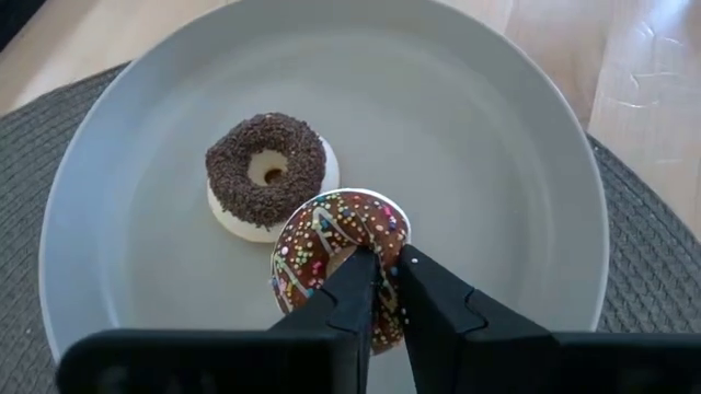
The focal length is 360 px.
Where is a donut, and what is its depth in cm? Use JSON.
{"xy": [271, 164], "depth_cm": 12.8}
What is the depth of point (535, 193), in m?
0.14
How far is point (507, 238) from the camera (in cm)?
13.4
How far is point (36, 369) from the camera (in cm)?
12.9
